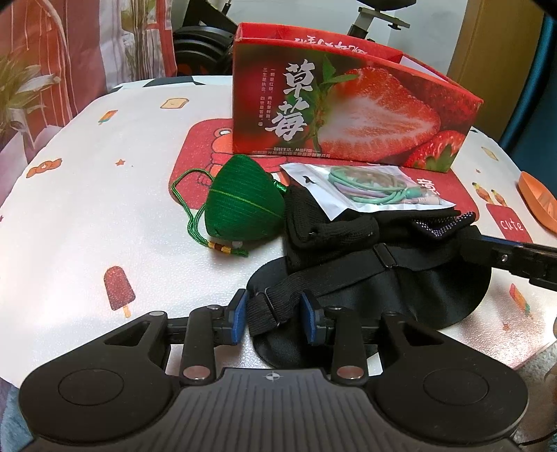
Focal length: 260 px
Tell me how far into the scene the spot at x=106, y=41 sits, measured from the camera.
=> approximately 34.2 cm
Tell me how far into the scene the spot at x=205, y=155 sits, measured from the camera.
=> approximately 27.3 cm
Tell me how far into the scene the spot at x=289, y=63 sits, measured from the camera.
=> approximately 19.9 cm
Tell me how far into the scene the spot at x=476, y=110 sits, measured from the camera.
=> approximately 22.8 cm
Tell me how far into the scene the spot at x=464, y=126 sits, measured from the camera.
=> approximately 25.0 cm
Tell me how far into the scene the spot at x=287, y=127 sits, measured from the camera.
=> approximately 25.5 cm
